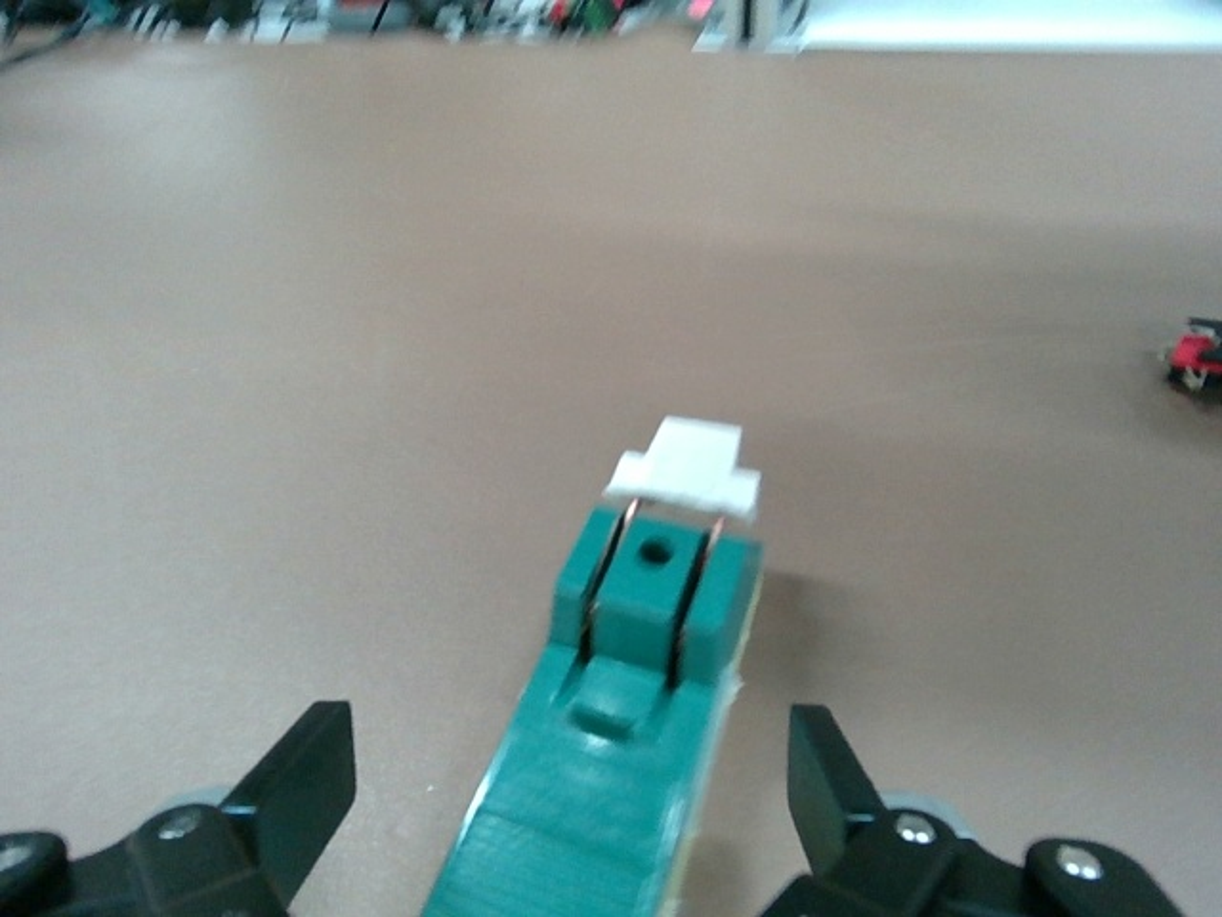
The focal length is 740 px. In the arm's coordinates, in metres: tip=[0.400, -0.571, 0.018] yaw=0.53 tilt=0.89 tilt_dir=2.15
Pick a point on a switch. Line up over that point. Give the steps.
Switch: at (611, 765)
Where the gripper would land: (570, 746)
Offset right in the picture ≈ 0.009 m
Offset up in the picture ≈ -0.006 m
Picture right, in the arm's axes = (cos(yaw), sin(yaw)) = (cos(0.53), sin(0.53)) = (0.863, 0.506)
Picture up, in the arm's axes = (-sin(yaw), cos(yaw)) = (-0.506, 0.863)
Move = offset right · picture right + offset up · picture up = 0.009 · (0.863, 0.506) + (-0.006) · (-0.506, 0.863) = (0.011, -0.001) m
Goal = tip + move = (0.400, -0.571) + (0.011, -0.001) = (0.411, -0.572) m
Length of the move = √(0.011² + (-0.001)²) = 0.011 m
Lined up already (within 0.02 m)? 0.011 < 0.02, so yes
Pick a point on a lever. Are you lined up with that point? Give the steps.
Lever: at (684, 469)
Where the gripper would land: (570, 746)
Offset right in the picture ≈ 0.030 m
Offset up in the picture ≈ 0.071 m
Picture right, in the arm's axes = (cos(yaw), sin(yaw)) = (cos(0.53), sin(0.53)) = (0.863, 0.506)
Picture up, in the arm's axes = (-sin(yaw), cos(yaw)) = (-0.506, 0.863)
Move = offset right · picture right + offset up · picture up = 0.030 · (0.863, 0.506) + 0.071 · (-0.506, 0.863) = (-0.010, 0.076) m
Goal = tip + move = (0.400, -0.571) + (-0.010, 0.076) = (0.390, -0.495) m
Length of the move = √((-0.010)² + 0.076²) = 0.077 m
Lined up (within 0.02 m)? 0.077 ≥ 0.02, so no
